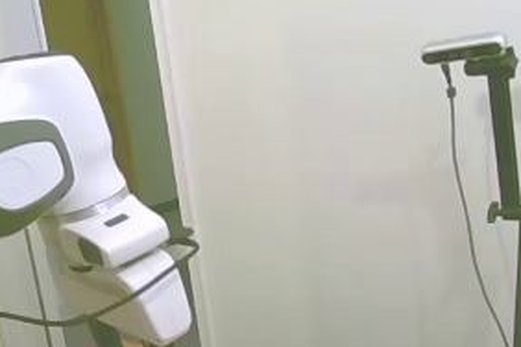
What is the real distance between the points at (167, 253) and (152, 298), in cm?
4.1
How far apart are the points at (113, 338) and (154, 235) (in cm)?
17.9
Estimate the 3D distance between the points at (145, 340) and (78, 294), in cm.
10.1
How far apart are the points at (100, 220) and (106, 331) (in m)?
0.159
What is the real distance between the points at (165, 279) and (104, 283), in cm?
8.1
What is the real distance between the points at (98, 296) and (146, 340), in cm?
6.6
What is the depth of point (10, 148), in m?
0.543
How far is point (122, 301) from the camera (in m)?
0.647
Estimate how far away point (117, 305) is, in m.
0.660
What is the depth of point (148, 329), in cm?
62.9
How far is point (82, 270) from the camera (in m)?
0.658
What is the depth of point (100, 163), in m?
0.624
